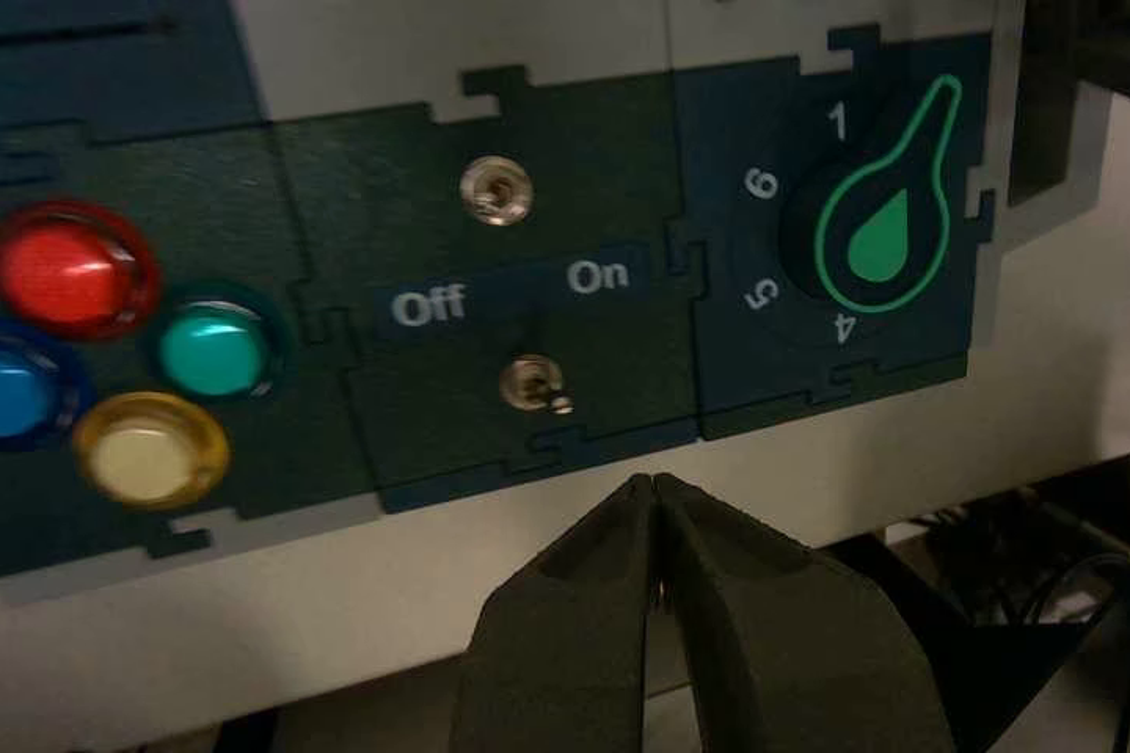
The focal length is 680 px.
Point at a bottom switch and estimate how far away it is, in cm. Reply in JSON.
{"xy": [532, 383], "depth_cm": 19.8}
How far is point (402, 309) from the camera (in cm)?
18.3
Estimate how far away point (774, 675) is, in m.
0.074
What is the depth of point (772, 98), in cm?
18.8
